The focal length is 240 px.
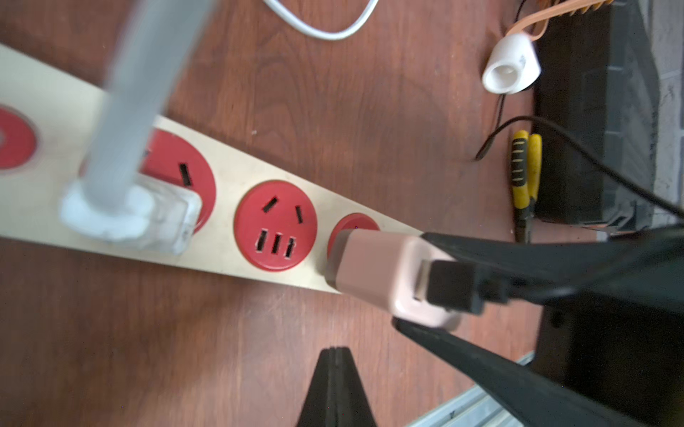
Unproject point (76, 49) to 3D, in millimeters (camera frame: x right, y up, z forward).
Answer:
(-90, 55, 83)

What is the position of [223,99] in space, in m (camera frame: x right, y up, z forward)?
(-0.051, 0.051, 0.108)

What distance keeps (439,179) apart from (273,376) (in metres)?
0.18

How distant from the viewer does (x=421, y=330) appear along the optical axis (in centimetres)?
8.1

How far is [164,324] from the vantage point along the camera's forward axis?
10.0cm

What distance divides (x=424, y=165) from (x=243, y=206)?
148 mm

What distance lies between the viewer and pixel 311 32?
12.8cm

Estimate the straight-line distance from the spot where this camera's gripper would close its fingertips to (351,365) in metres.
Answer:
0.02

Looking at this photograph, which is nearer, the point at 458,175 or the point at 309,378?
the point at 309,378

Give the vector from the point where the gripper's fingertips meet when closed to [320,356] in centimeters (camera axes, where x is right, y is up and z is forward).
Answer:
(-0.6, 0.4, -0.9)

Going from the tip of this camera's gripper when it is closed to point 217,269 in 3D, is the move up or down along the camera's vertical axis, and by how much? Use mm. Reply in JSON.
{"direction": "up", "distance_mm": 33}

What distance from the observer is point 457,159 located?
0.21 metres

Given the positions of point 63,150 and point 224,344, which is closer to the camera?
point 63,150

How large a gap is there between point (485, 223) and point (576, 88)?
18.7 centimetres

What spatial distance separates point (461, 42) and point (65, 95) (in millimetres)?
259

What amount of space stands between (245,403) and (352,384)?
82 millimetres

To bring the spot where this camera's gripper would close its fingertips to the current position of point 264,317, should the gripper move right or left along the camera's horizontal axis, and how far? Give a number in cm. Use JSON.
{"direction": "left", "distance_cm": 3.8}

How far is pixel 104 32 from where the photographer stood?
0.09 meters

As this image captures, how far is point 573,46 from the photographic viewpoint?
0.903 feet

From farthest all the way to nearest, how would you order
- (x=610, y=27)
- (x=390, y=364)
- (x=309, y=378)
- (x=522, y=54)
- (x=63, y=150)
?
(x=610, y=27), (x=522, y=54), (x=390, y=364), (x=309, y=378), (x=63, y=150)

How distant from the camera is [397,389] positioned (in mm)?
185

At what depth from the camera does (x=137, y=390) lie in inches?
3.82

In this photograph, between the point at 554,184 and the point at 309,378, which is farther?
the point at 554,184

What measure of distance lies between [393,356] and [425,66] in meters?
0.21

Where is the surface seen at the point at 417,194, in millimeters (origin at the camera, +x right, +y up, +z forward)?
(63, 18, 187)

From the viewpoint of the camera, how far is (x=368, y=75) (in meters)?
0.15

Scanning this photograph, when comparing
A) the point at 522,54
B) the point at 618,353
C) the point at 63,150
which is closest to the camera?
the point at 63,150
